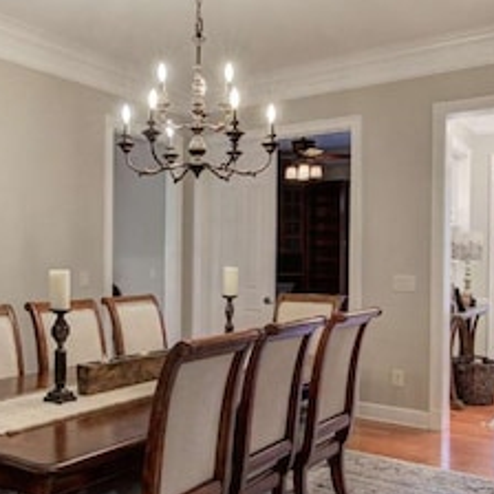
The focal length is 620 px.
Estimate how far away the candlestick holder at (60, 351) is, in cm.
229.9
